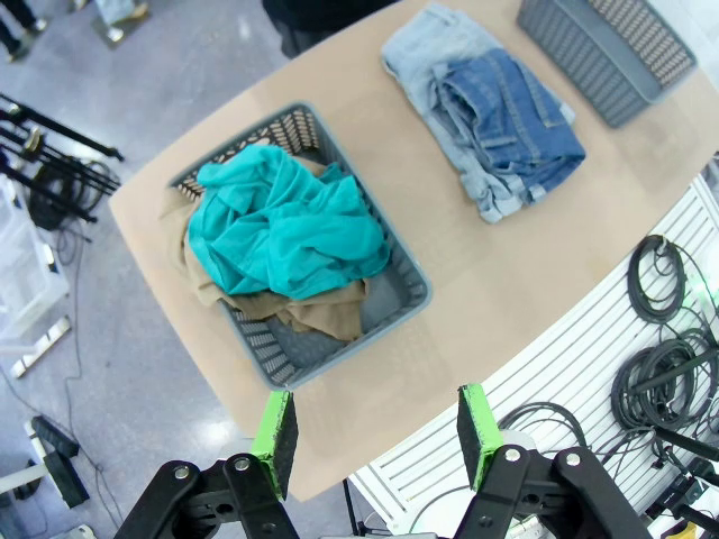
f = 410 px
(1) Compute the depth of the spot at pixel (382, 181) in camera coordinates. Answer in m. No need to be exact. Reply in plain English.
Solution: I'd say 0.6 m.
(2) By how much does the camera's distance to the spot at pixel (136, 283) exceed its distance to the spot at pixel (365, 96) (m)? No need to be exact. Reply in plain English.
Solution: I'd say 0.9 m.
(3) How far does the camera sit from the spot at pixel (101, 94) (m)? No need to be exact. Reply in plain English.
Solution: It's roughly 1.6 m from the lens.
